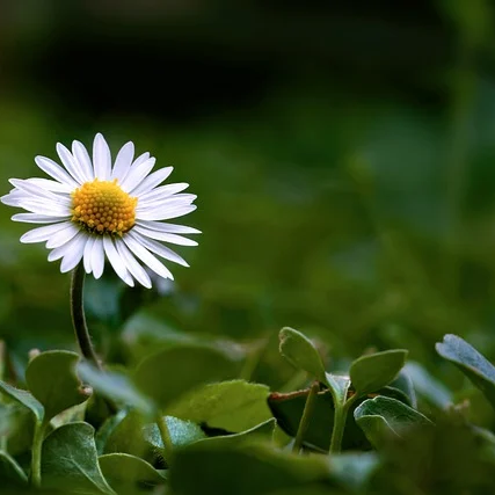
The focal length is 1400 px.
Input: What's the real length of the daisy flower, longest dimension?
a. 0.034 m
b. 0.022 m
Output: b. 0.022 m
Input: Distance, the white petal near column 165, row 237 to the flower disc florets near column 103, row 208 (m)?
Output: 0.008 m
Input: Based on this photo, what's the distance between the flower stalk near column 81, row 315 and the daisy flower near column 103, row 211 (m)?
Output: 0.012 m
